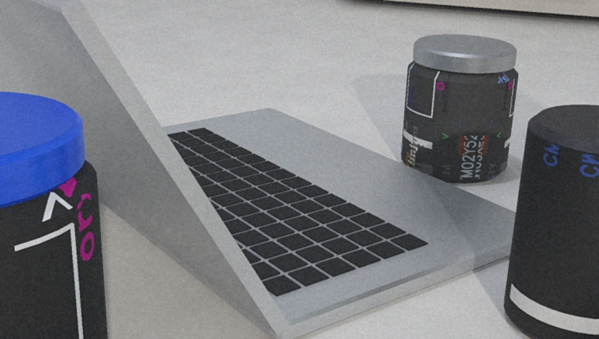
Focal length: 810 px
### The laptop seen at (262,181) to the jar seen at (459,107), how far? Answer in millimetres. Roughly is fine.
152 millimeters.

### Camera-to-spot at (400,165) range? Answer in millimetres. Roughly is fine.
608 millimeters.

### In this image, is the jar seen at (459,107) over 950 millimeters away from the camera? Yes or no?
No.

### Determine whether the spot at (72,142) or the spot at (511,239) is closer to the camera.
The spot at (72,142).

### I want to know how far the laptop seen at (262,181) is from the camera. Answer in millimetres. Roughly is fine.
567 millimeters.

### Estimate depth: the spot at (86,45). Answer in millimetres. Roughly is fine.
290 millimeters.

### The spot at (196,198) is it farther from camera than the spot at (403,260)? Yes or no?
No.

### Depth of the spot at (191,245) from the viewer? Answer in millimetres. Roughly is fine.
404 millimeters.

